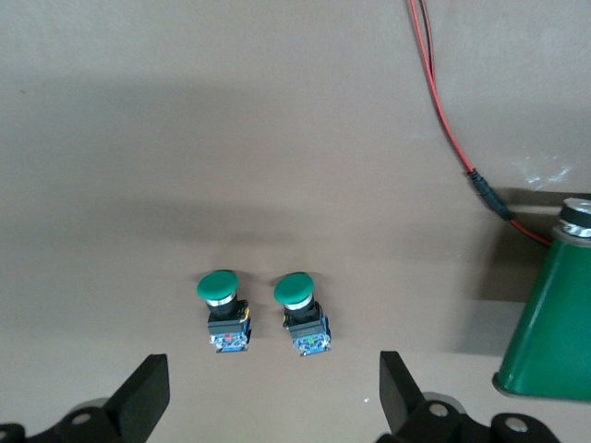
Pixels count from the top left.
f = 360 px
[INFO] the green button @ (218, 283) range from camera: 330mm
